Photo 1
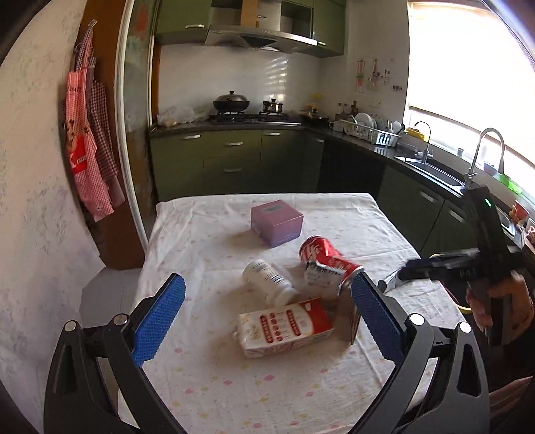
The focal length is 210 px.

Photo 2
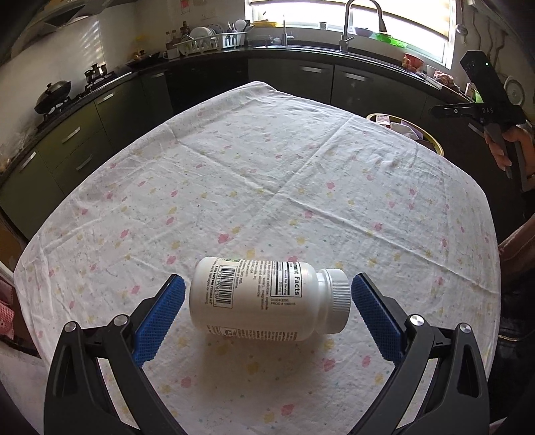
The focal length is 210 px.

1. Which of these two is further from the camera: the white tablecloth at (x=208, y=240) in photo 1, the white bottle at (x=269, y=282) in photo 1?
the white tablecloth
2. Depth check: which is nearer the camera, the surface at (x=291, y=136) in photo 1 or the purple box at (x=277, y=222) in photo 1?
the purple box at (x=277, y=222) in photo 1
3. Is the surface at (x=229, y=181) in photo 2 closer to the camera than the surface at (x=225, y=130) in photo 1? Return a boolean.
true
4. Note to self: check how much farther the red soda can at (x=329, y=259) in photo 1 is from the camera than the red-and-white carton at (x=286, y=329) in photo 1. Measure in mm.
70 mm
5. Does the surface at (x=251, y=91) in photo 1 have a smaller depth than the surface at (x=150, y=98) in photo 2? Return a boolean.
false
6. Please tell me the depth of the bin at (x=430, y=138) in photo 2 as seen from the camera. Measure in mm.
411 mm
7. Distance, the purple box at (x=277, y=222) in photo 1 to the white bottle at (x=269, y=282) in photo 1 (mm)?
138 mm
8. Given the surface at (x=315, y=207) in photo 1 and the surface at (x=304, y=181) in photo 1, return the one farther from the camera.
the surface at (x=304, y=181) in photo 1
